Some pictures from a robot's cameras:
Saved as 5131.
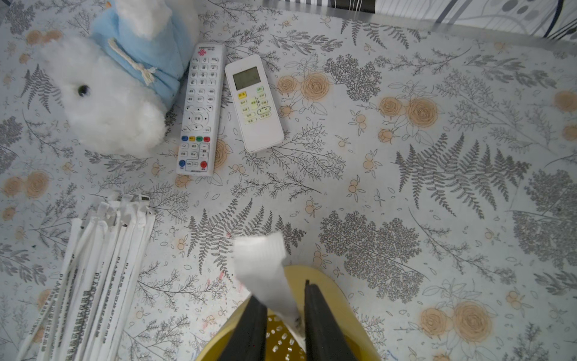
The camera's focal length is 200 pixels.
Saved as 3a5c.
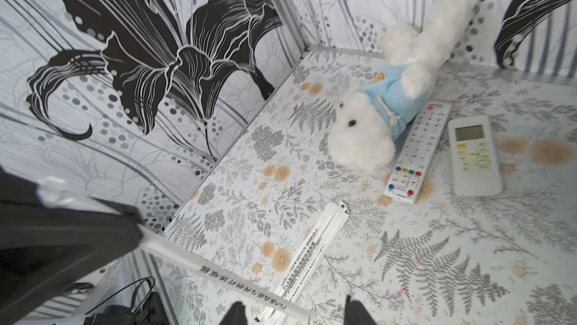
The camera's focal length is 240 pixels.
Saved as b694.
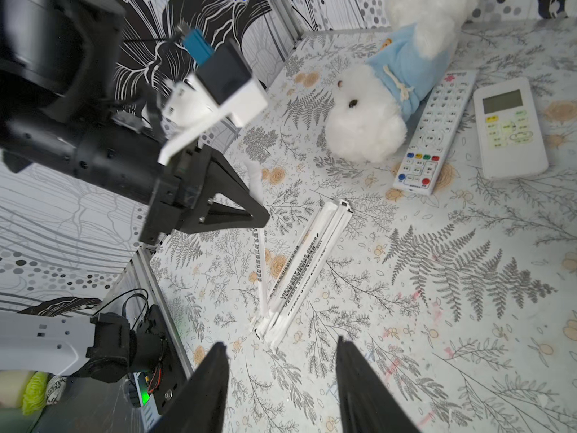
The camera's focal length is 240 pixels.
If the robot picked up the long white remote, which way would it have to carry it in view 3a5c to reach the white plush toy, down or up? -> up
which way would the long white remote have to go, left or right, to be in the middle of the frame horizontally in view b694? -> left
